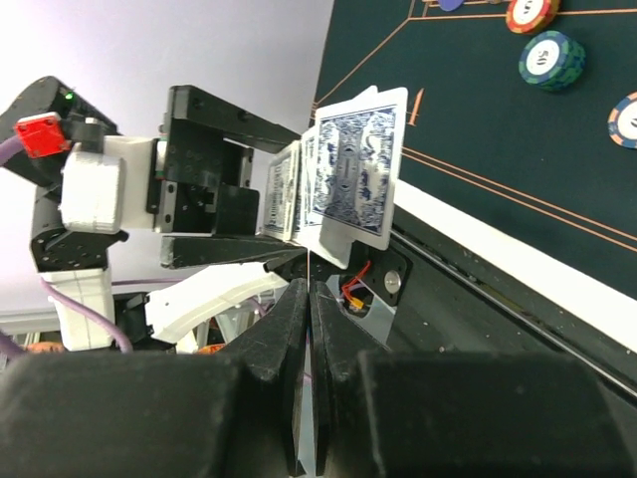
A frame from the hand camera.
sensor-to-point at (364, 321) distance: 22.9 in
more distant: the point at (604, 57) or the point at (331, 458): the point at (604, 57)
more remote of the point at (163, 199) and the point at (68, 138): the point at (163, 199)
